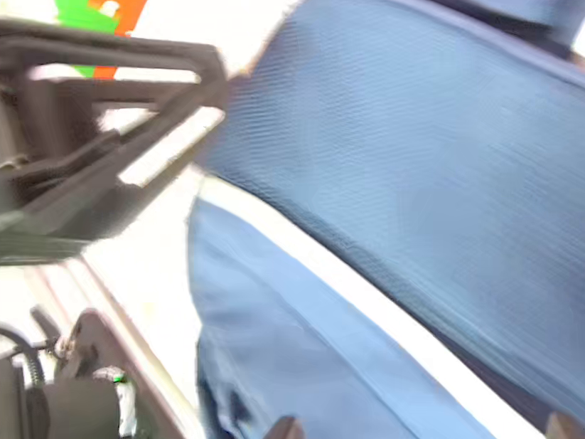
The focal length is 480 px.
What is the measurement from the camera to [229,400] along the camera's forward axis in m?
0.231

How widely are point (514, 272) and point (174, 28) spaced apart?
1.464 ft

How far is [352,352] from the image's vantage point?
0.598 feet

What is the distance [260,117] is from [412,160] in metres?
0.079

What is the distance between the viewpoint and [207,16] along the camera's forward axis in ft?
1.551

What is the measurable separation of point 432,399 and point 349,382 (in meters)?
0.033

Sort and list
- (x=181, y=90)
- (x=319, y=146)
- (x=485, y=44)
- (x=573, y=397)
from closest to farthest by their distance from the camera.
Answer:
(x=573, y=397) < (x=485, y=44) < (x=181, y=90) < (x=319, y=146)

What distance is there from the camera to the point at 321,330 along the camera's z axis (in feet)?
0.631

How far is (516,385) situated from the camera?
0.149m

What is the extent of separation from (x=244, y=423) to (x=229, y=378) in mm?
19

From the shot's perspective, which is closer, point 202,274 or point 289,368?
point 289,368

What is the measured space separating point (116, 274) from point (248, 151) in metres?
0.316

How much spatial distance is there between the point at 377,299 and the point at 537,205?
0.221 ft

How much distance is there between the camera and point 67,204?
175 mm

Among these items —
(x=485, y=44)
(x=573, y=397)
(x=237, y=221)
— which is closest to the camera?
(x=573, y=397)

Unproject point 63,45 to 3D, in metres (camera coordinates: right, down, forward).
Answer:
(-0.071, -0.054, 0.178)

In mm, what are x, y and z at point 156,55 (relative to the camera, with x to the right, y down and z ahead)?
(-45, -54, 180)

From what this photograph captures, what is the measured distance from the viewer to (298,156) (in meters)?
0.209

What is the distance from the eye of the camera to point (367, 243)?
0.185 metres

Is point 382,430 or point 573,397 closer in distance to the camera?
point 573,397

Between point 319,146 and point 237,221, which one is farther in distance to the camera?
point 237,221

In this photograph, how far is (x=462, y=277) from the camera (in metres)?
0.162

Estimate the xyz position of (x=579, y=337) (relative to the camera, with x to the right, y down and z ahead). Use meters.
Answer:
(0.090, 0.036, 0.137)
